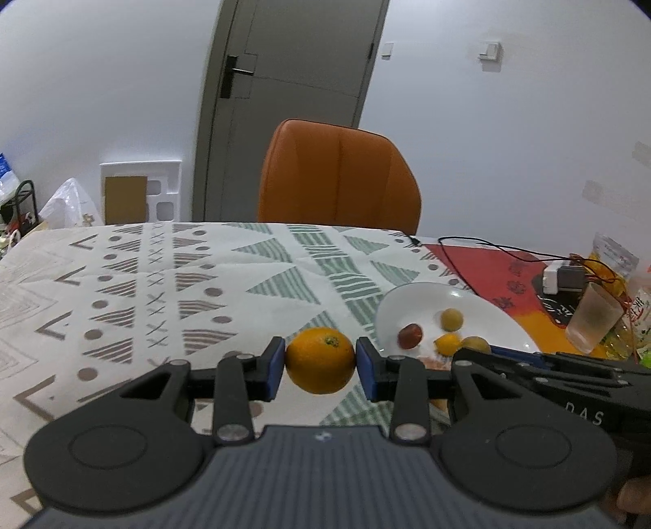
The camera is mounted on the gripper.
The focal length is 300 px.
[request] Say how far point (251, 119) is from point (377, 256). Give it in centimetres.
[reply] 132.5 centimetres
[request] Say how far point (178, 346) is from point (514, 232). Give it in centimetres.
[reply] 98.1 centimetres
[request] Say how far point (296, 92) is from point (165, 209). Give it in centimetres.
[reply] 95.1 centimetres
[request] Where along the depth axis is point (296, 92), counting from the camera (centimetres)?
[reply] 142.4 centimetres
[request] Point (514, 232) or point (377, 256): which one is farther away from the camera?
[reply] point (514, 232)
